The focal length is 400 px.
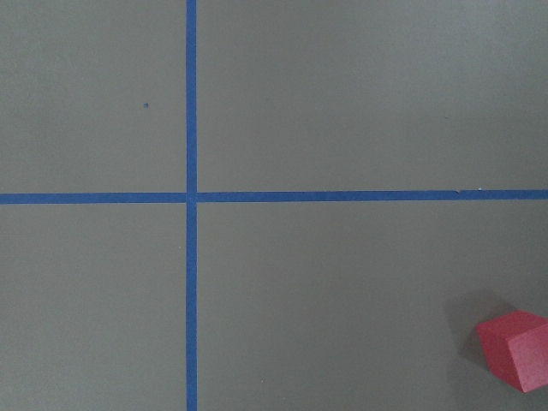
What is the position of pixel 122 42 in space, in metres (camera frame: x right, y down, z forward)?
(-0.150, -0.164, 0.395)

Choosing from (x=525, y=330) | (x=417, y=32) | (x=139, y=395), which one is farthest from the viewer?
(x=417, y=32)

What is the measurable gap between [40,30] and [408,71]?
371mm

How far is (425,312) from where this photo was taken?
1.305ft

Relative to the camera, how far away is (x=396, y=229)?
40.1 centimetres

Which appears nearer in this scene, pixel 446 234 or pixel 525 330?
pixel 525 330

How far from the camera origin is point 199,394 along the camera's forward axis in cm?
38.2

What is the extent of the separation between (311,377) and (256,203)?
0.178 m

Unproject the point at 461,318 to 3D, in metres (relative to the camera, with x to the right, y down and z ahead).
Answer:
(0.188, 0.112, 0.399)

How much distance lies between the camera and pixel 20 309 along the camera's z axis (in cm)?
37.7

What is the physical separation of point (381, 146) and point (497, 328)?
8.12 inches

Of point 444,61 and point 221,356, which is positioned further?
point 444,61

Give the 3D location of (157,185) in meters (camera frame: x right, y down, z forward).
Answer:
(-0.115, -0.021, 0.390)

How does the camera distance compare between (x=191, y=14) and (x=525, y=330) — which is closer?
(x=525, y=330)

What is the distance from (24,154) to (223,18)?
23.7 centimetres

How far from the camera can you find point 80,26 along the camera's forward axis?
1.291ft

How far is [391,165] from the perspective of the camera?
404 millimetres

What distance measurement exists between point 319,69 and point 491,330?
30.4 centimetres

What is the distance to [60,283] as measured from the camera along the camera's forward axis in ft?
1.246

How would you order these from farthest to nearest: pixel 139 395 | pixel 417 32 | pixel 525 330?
pixel 417 32 > pixel 139 395 > pixel 525 330

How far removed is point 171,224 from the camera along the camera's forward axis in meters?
0.389

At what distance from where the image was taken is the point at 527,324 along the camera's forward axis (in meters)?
0.363

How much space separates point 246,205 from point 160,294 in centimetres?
11.9
